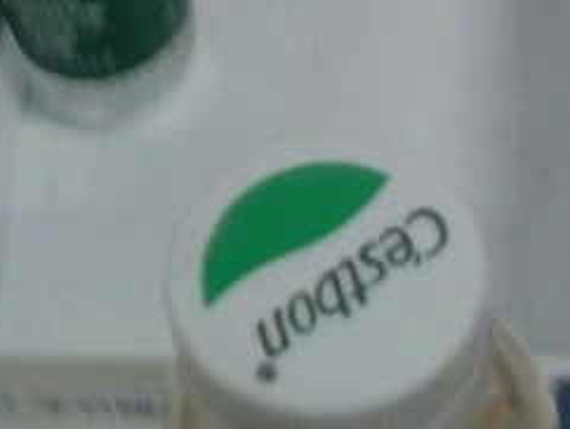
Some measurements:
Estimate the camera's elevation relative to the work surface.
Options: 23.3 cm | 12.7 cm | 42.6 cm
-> 42.6 cm
